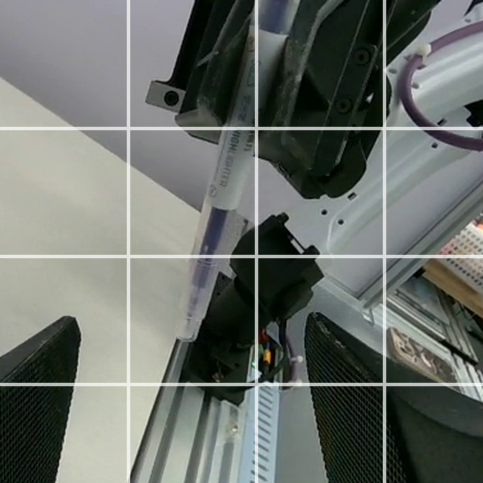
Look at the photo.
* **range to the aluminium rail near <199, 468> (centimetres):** 43
